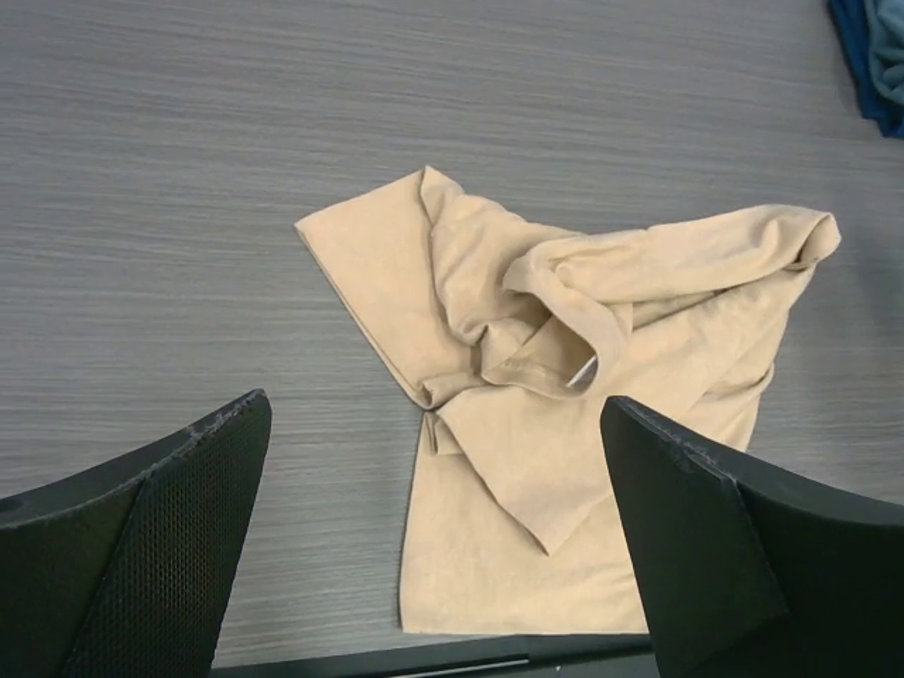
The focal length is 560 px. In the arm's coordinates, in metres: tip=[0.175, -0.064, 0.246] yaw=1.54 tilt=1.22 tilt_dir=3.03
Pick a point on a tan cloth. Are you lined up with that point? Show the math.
Tan cloth: at (488, 307)
Going straight down, the gripper lands at: (371, 483)
Error right in the image ≈ 0.082 m
Error up in the image ≈ 0.132 m
Image right, in the arm's axes = (cos(yaw), sin(yaw)) = (cos(1.54), sin(1.54)) = (0.031, 1.000)
Image up, in the arm's axes = (-sin(yaw), cos(yaw)) = (-1.000, 0.031)
Move = error right * image right + error up * image up = 0.082 * (0.031, 1.000) + 0.132 * (-1.000, 0.031) = (-0.129, 0.086) m
Goal = tip + move = (0.175, -0.064) + (-0.129, 0.086) = (0.046, 0.022) m
Distance to move = sqrt((-0.129)^2 + 0.086^2) = 0.155 m
Lined up (within 0.02 m)? 0.155 >= 0.02, so no
